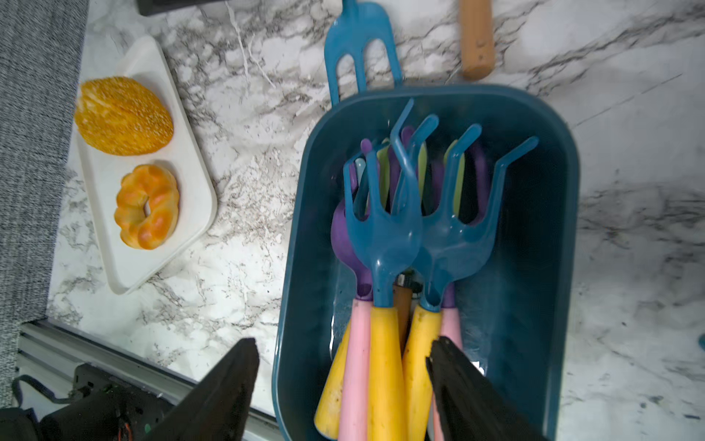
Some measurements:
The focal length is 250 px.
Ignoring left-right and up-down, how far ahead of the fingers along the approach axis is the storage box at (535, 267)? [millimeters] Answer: about 60mm
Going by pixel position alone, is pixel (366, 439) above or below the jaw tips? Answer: below
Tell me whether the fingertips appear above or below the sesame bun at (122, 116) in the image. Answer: below
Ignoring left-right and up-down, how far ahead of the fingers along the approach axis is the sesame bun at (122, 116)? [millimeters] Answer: about 271mm
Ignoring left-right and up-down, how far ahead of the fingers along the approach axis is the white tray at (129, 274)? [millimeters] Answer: about 216mm
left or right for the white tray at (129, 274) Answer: left
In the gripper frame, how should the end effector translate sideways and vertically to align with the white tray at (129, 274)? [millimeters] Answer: left: 311mm, down: 144mm
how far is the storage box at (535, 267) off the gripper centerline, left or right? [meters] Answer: right: 0.117m
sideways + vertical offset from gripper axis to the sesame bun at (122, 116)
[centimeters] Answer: left: 28.8cm, up: 5.1cm
